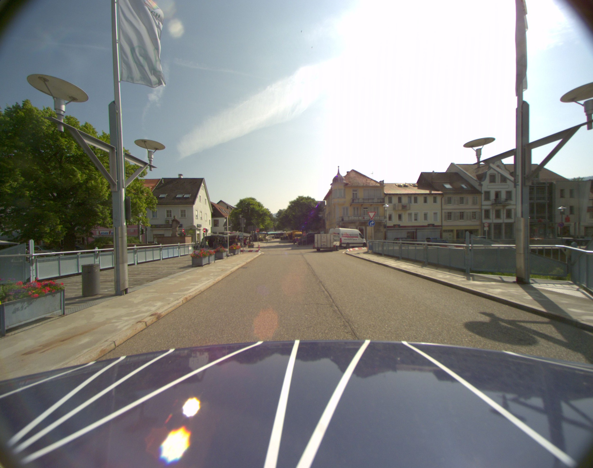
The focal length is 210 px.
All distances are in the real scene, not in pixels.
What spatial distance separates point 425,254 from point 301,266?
5.98m

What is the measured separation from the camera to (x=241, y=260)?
13659 mm

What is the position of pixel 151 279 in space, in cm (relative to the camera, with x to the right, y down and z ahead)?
(-570, 167, 811)

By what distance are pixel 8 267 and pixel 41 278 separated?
823 millimetres

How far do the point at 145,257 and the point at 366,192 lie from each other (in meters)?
34.1

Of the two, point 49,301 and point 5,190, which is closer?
point 49,301

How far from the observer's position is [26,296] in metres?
3.62

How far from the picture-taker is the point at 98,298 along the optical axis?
5.58m

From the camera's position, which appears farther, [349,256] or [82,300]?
[349,256]

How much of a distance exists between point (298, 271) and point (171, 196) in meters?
35.0

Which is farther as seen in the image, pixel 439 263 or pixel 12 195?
pixel 12 195

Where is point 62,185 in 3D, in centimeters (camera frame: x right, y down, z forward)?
(-1806, -387, 1598)

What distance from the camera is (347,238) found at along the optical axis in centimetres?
2647

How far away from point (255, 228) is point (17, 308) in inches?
1436

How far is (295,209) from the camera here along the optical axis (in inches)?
1718

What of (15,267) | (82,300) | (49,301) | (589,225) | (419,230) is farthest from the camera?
(589,225)

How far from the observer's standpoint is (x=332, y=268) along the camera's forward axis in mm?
10331

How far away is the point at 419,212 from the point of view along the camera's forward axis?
125ft

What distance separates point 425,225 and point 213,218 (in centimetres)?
4486

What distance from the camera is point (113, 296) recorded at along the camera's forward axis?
19.1 feet

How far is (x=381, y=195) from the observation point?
37518 mm

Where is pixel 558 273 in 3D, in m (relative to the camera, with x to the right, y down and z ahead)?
(7.41, 1.05, 5.91)

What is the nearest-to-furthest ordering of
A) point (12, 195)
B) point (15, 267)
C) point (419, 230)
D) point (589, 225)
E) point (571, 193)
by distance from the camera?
point (15, 267) < point (12, 195) < point (419, 230) < point (571, 193) < point (589, 225)
